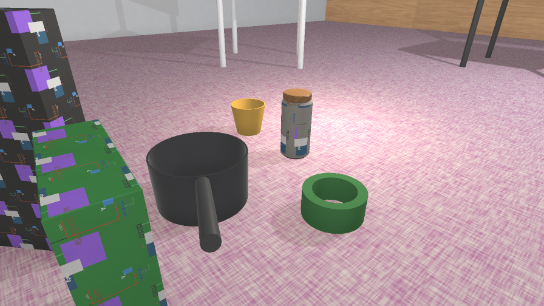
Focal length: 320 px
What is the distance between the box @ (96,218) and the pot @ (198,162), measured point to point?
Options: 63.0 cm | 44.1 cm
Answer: 44.1 cm
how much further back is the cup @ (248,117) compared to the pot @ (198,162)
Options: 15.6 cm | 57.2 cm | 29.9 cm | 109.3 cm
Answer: 15.6 cm
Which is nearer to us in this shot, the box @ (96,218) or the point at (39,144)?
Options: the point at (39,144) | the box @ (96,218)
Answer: the box @ (96,218)
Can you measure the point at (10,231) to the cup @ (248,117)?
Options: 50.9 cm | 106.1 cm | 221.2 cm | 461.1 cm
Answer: 50.9 cm
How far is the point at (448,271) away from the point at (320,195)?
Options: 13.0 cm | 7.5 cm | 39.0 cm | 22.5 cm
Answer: 22.5 cm
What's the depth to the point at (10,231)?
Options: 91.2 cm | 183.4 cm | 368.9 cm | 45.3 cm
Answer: 45.3 cm
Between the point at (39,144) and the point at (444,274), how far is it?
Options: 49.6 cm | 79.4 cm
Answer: 49.6 cm
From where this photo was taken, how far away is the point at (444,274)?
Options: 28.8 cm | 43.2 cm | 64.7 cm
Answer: 43.2 cm
